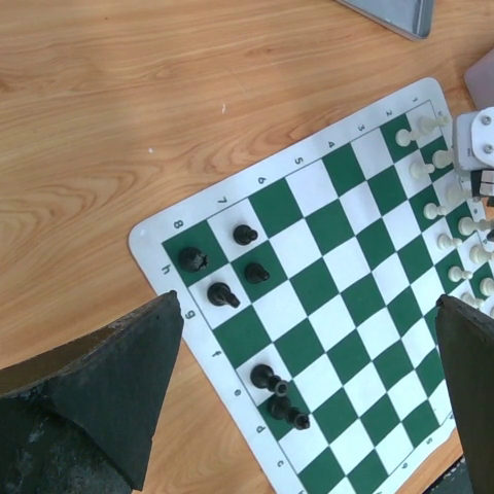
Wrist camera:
Find the distance between the board at <332, 323> and the camera. Tell me briefly.
The board at <332, 323> is at a depth of 38.6cm.
how much to nudge the hand left or right for the black plastic pawn at <221, 297>
Use a full sentence.
To be in line with the black plastic pawn at <221, 297>, the fingertips should slide 6.4cm left.
What's the horizontal offset of the board at <332, 323> from the tool tip in this view? Use a full sentence.
The arm's lateral step to align the jaws with the board at <332, 323> is 1.9cm right.
What advance is still needed to bring the fingertips level with the black plastic pawn at <221, 297>? Use a full sentence.
The approach depth from the fingertips to the black plastic pawn at <221, 297> is about 9.4cm.
